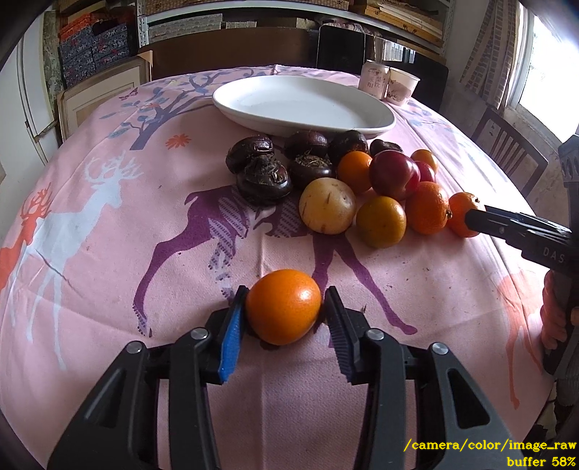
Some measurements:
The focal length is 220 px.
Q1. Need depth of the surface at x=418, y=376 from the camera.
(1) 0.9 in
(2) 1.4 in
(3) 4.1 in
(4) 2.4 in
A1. (4)

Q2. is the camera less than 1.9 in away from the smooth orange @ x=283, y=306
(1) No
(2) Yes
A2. (1)

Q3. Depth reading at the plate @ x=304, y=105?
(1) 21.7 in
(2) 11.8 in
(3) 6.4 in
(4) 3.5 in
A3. (2)

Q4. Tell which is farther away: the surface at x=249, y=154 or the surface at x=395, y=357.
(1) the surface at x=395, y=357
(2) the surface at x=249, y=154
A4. (2)

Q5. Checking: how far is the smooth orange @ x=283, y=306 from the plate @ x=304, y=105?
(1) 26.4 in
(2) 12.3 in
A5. (2)

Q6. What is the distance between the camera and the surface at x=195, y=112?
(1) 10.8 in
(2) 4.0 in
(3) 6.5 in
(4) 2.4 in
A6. (1)

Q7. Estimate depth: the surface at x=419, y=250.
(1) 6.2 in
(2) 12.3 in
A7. (1)

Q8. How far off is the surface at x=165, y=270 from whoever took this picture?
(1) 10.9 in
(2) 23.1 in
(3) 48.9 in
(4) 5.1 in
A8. (4)

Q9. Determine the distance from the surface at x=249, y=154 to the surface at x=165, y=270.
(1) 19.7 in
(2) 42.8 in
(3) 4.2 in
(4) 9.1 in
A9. (3)

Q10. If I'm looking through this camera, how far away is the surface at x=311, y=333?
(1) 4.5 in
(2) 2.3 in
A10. (1)

